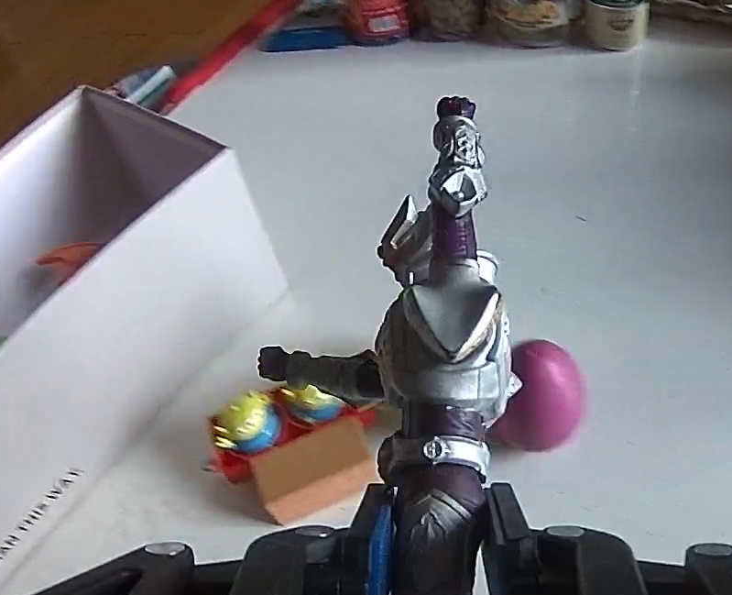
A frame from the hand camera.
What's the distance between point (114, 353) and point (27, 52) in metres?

approximately 1.785 m

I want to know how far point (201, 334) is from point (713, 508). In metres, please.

approximately 0.305 m

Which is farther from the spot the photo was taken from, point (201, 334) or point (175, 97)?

point (175, 97)

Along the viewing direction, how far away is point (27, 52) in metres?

approximately 1.731 m

